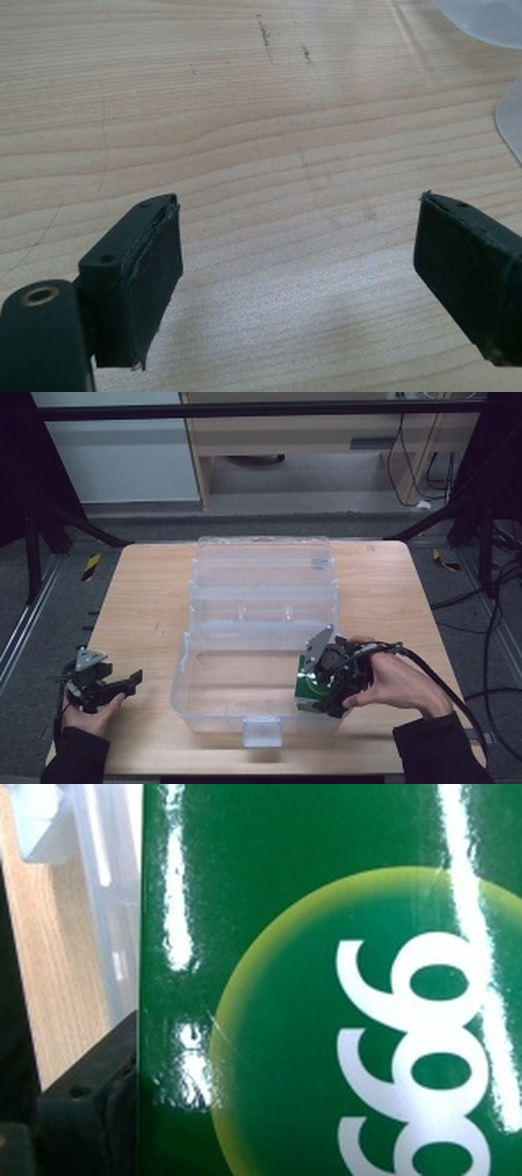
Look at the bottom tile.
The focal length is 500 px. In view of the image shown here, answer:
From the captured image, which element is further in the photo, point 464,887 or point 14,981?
point 14,981

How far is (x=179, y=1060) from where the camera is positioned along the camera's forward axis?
71 mm

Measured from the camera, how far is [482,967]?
63 millimetres

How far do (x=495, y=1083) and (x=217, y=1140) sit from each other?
0.04 metres

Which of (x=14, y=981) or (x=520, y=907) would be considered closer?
(x=520, y=907)

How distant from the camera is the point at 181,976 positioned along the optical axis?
71 millimetres

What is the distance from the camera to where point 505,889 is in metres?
0.06

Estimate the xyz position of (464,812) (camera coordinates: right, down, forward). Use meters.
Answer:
(0.028, -0.023, 0.064)

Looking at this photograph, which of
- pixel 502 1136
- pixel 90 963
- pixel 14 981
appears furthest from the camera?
pixel 14 981

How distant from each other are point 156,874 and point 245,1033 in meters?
0.03

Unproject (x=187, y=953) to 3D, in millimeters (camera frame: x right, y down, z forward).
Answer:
(-10, -4, 71)

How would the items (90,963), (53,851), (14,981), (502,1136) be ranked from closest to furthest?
(502,1136) → (53,851) → (90,963) → (14,981)

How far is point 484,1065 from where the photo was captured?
6.3cm

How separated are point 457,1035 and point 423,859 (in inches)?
0.96

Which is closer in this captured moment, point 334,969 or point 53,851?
point 334,969

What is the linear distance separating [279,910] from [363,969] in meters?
0.01

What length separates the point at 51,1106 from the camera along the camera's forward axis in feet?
0.22

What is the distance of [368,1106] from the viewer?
0.07 meters

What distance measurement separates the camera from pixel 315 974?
6.7 centimetres

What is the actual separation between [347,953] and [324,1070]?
0.053 feet

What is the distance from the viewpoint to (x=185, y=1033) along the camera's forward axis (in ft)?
0.23

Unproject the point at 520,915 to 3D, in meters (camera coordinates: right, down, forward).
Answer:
(0.035, -0.009, 0.063)

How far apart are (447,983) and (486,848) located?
1.9cm
